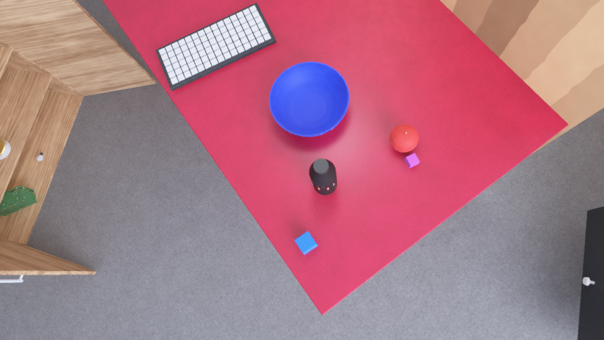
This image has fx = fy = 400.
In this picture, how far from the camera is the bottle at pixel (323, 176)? About 80.6 cm
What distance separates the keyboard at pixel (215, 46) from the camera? About 104.7 cm
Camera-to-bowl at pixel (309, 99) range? About 99.5 cm
